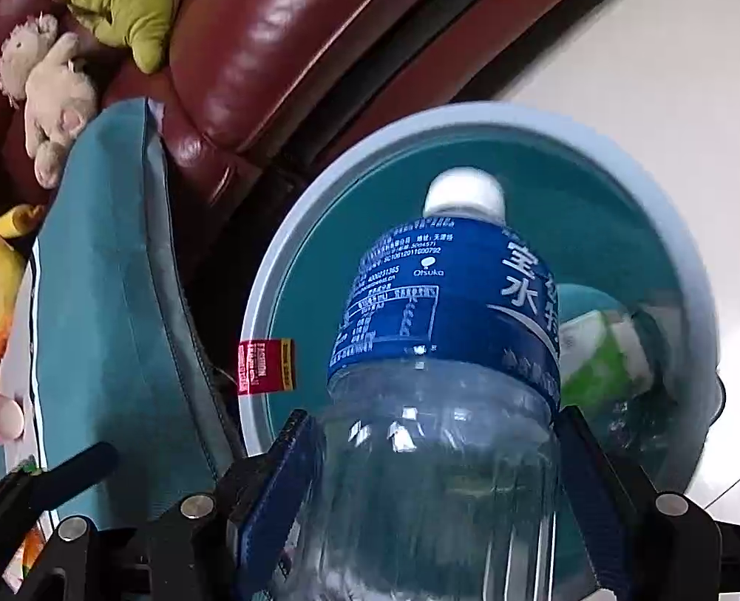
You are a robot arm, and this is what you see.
Input: What distance is the surface at (287,166) from the camera at? Round it.
Output: 58 cm.
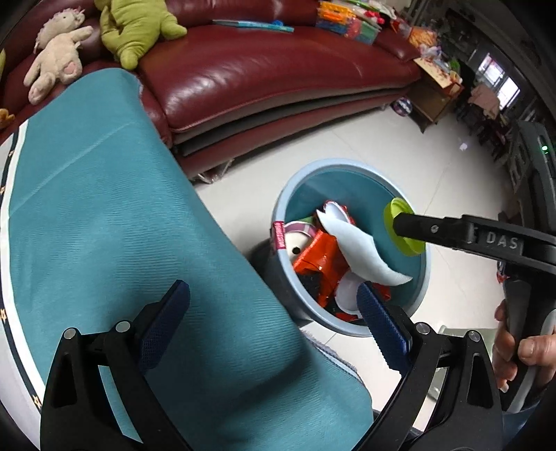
Input: What distance is the surface at (183,374) from the camera at? Round it.
Output: 10 cm.
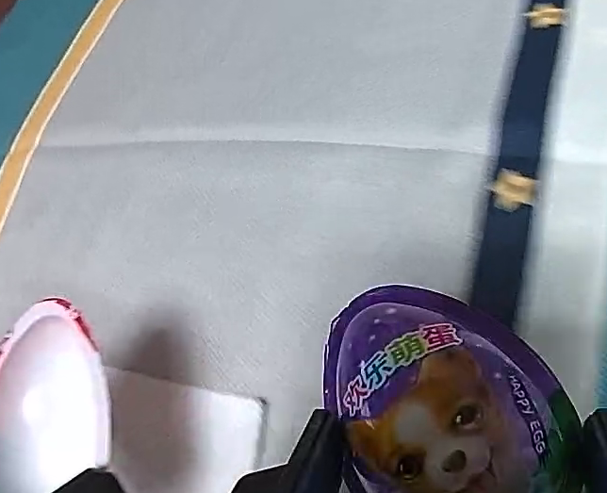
Input: What distance is the surface at (519,17) from the camera at? Round it.
Output: 22 cm.
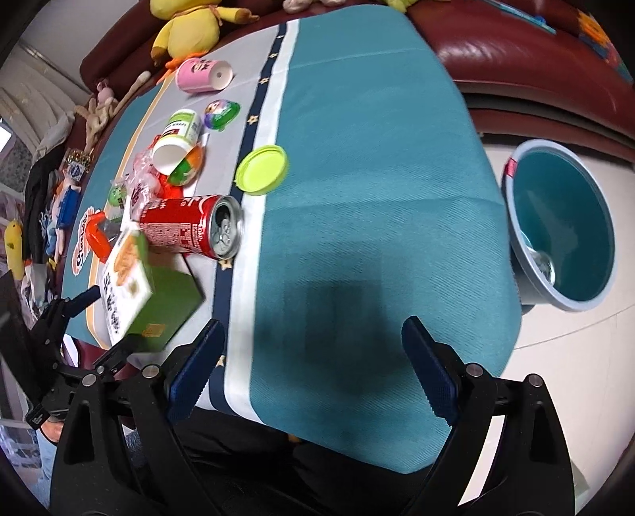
Input: What distance is the surface at (229,108) from the camera at? Round it.
Output: 27 cm.
